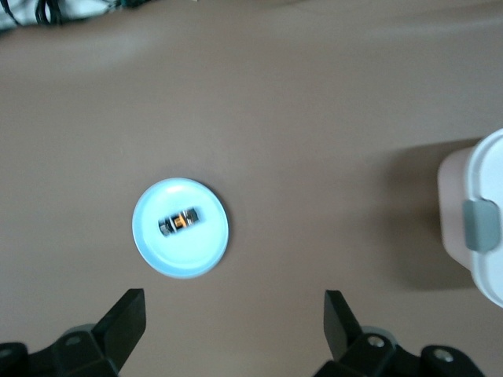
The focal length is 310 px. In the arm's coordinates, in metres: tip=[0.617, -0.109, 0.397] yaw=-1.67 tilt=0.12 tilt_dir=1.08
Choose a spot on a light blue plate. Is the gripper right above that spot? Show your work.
Light blue plate: at (185, 254)
Where the gripper would land: (273, 216)
Gap right in the image ≈ -0.169 m
Gap up in the image ≈ -0.073 m
Image right, in the arm's axes = (cos(yaw), sin(yaw)) = (cos(-1.67), sin(-1.67)) = (-0.099, -0.995)
Image up, in the arm's axes = (-sin(yaw), cos(yaw)) = (0.995, -0.099)
Move = gap right * image right + gap up * image up = -0.169 * (-0.099, -0.995) + (-0.073) * (0.995, -0.099) = (-0.056, 0.175) m
New position = tip + move = (0.617, -0.109) + (-0.056, 0.175) = (0.561, 0.066) m
Distance to move = sqrt((-0.056)^2 + 0.175^2) = 0.184 m
Lined up (within 0.02 m)? 0.184 >= 0.02, so no
